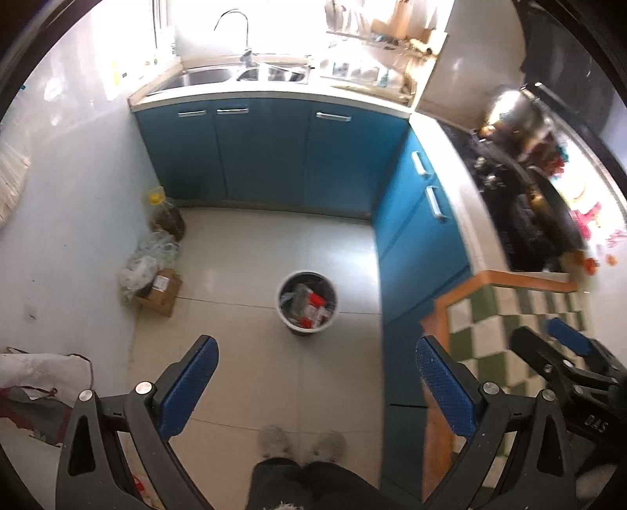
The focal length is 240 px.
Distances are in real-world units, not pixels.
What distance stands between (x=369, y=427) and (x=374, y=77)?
1.473 meters

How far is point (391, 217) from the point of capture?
1.022m

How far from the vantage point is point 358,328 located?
112.7 cm

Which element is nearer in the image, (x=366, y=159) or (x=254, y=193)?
(x=366, y=159)

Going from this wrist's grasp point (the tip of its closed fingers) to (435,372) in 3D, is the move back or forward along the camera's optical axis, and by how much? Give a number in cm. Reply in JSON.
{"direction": "back", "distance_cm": 4.2}

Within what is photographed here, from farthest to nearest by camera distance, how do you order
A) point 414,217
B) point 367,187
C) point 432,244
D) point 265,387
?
point 367,187 > point 265,387 > point 414,217 > point 432,244

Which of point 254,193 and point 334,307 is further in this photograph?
point 254,193

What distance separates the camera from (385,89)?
734mm

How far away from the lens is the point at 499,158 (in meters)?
0.627

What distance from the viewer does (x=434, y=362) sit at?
9.0 cm

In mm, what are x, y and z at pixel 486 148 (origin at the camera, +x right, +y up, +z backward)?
(654, 451, -663)

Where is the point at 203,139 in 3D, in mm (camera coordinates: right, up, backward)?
(-509, 575, -893)

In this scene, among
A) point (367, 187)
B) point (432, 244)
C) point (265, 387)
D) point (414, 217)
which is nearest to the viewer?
point (432, 244)

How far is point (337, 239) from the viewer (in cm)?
135.6

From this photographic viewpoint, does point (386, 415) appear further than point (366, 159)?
No

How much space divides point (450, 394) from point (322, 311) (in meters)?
0.871

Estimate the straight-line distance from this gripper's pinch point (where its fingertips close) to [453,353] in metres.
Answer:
0.496

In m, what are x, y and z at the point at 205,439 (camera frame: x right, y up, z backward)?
(-0.489, -0.767, -0.777)

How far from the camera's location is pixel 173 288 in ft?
3.363

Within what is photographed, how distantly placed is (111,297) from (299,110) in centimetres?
111.9

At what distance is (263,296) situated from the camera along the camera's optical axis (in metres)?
1.141

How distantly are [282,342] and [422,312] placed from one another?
0.633 meters

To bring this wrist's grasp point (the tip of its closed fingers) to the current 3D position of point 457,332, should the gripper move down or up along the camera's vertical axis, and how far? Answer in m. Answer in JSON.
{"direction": "down", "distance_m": 0.118}

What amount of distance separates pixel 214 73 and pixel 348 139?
2.740ft

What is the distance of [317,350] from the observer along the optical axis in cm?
105.2

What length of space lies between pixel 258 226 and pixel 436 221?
0.969m

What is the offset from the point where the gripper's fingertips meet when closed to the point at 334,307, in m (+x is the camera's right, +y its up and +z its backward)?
(0.073, -0.121, -0.778)
